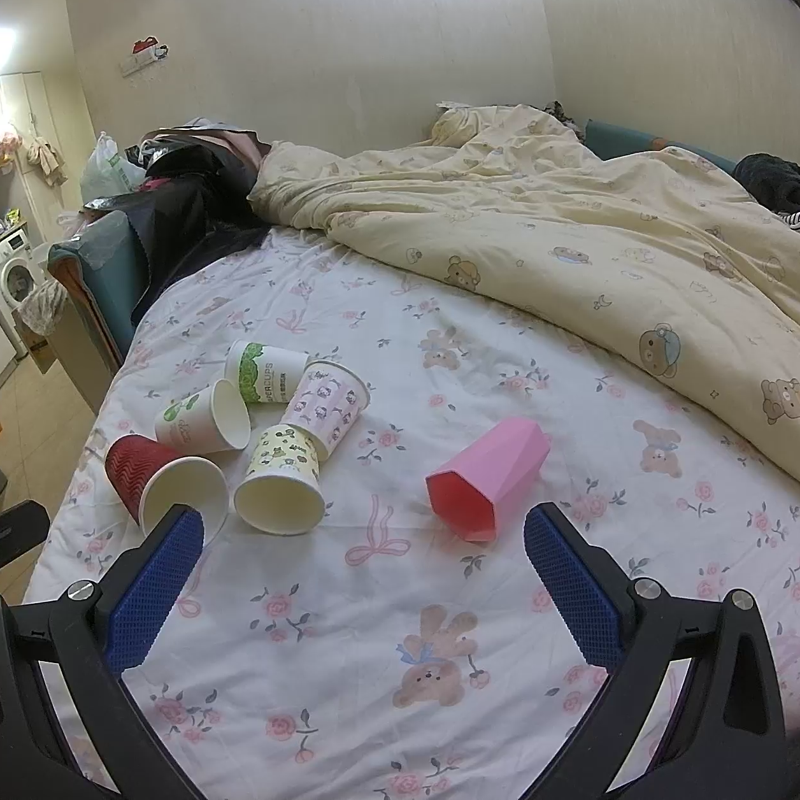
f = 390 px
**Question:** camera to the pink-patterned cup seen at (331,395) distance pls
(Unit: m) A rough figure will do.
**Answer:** roughly 0.34 m

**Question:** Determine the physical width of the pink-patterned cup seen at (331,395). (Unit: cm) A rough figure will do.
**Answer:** roughly 6 cm

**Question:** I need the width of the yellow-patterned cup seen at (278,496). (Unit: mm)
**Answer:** roughly 61 mm

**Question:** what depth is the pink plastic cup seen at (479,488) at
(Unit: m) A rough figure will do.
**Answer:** roughly 0.24 m

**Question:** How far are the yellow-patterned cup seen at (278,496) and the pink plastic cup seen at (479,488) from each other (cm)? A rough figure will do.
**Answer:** roughly 15 cm

